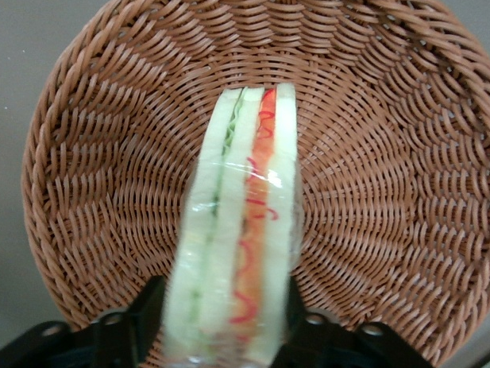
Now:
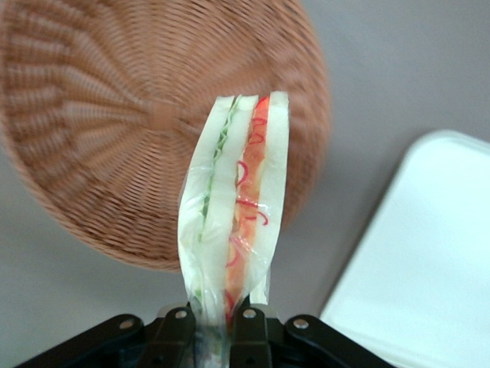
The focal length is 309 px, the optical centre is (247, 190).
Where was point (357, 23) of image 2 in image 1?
out of view
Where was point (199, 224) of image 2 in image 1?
moved
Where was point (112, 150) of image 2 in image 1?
[166, 219]
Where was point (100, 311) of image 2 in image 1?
out of view
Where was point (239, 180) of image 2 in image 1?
moved
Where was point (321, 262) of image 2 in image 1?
out of view
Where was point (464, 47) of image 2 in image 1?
out of view
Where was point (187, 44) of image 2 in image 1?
[329, 138]
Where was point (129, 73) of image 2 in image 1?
hidden
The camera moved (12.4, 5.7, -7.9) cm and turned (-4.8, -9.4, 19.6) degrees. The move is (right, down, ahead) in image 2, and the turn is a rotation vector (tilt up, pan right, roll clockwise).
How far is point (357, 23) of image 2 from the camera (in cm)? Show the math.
In image 1: out of view, so can't triangulate
Depth ≈ 26.7 cm
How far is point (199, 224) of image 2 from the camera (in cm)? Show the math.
In image 1: it moved, so can't triangulate
Depth ≈ 13.5 cm
